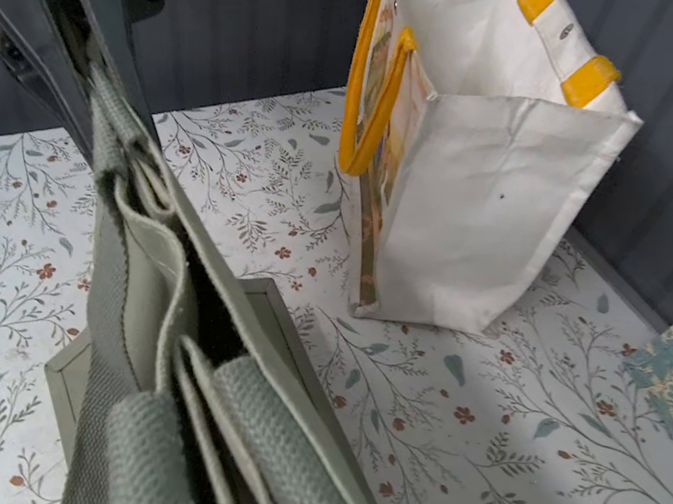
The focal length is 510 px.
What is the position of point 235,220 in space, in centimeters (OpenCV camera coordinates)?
(-12.2, -3.3, 58.2)

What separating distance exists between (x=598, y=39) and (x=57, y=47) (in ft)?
2.06

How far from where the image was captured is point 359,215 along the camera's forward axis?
0.62 meters

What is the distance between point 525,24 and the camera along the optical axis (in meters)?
0.53

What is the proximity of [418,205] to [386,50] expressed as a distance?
15.1 cm

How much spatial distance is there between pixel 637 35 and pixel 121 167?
0.60 metres

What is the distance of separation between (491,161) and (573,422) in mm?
240

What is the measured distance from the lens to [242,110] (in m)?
0.73

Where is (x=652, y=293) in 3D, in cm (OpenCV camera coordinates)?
(34.5, 4.6, 61.7)

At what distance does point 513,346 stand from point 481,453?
0.12 m

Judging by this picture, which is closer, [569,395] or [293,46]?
[569,395]

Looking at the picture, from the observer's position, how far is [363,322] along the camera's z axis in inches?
20.31

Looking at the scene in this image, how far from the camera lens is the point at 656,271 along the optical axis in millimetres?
612

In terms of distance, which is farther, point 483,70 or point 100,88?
point 483,70

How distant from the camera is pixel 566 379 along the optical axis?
509mm

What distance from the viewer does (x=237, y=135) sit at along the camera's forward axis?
0.69 meters

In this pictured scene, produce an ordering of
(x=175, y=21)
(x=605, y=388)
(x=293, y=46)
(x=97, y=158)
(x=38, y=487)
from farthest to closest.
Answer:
(x=293, y=46)
(x=175, y=21)
(x=605, y=388)
(x=38, y=487)
(x=97, y=158)

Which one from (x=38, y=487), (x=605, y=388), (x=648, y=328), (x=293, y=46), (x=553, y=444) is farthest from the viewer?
(x=293, y=46)

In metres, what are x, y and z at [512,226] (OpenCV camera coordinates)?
(0.139, -0.018, 0.439)

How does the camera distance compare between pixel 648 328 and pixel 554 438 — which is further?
pixel 648 328

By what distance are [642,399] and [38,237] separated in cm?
62.2

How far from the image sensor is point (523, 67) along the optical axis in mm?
516

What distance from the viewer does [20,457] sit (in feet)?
1.20
